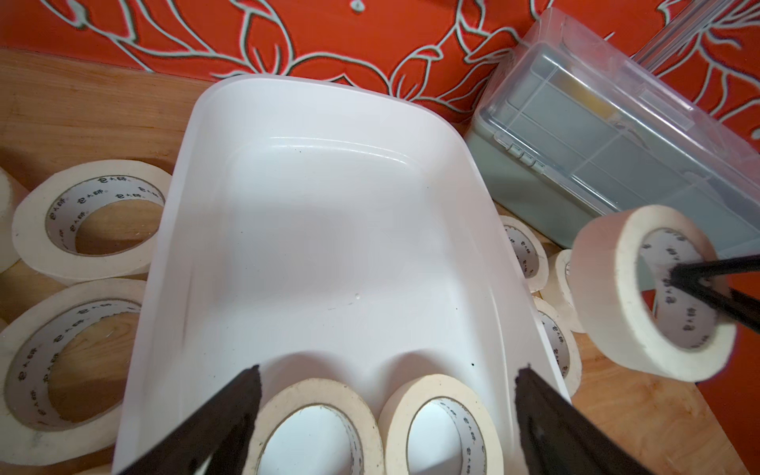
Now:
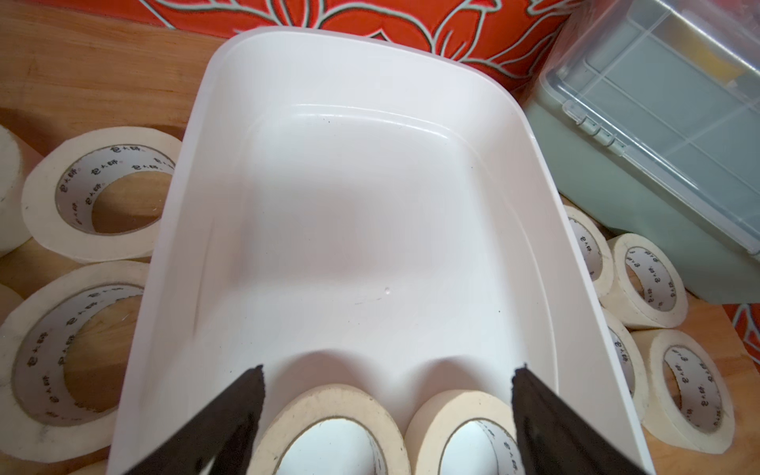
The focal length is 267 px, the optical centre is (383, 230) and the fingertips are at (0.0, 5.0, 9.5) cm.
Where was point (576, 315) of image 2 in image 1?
[516, 309]
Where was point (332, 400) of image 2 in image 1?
[310, 389]
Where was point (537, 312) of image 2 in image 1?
[486, 306]
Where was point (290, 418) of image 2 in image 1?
[273, 408]
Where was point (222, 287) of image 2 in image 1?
[208, 302]
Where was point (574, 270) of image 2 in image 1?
[512, 272]
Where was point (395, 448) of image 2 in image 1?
[368, 427]
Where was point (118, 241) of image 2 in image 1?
[107, 261]
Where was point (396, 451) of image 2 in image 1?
[368, 429]
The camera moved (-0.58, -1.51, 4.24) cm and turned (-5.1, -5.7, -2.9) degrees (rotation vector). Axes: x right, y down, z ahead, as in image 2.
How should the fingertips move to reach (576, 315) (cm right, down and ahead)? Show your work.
Same point in image 1: (516, 309)
Lens distortion: small
With the camera's turn undone = (516, 309) rotated by (5.1, 5.7, 2.9) degrees = (543, 295)
Parallax in x = 543 - 576 = -33 px
Pixels from centre = 543 - 383 = 160 px
Depth = (focal length * move right - pixels from centre * move ahead) / parallax = (267 * (-0.58) - 160 * 4.24) / (-33) = (-154.86 - 678.4) / (-33) = -833.26 / (-33) = 25.3 cm
Right of the camera ~ 18.4 cm
Down from the camera ~ 7.6 cm
Offset = (right, down, depth) - fingertips = (18.4, 7.6, 25.3) - (0.0, 5.0, 9.5) = (18.4, 2.6, 15.8) cm
Is that point where the fingertips would close? no
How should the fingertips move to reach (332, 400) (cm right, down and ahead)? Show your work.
Same point in image 1: (310, 389)
Lens distortion: small
With the camera's turn undone = (310, 389) rotated by (5.1, 5.7, 2.9) degrees = (334, 352)
Parallax in y = 352 - 400 = -48 px
Pixels from centre = 352 - 230 = 122 px
Depth = (focal length * move down - pixels from centre * move ahead) / parallax = (267 * (-1.51) - 122 * 4.24) / (-48) = (-403.17 - 517.28) / (-48) = -920.45 / (-48) = 19.2 cm
Right of the camera ~ -3.7 cm
Down from the camera ~ 11.5 cm
Offset = (right, down, depth) - fingertips = (-3.7, 11.5, 19.2) - (0.0, 5.0, 9.5) = (-3.7, 6.5, 9.7) cm
Is that point where the fingertips would close? no
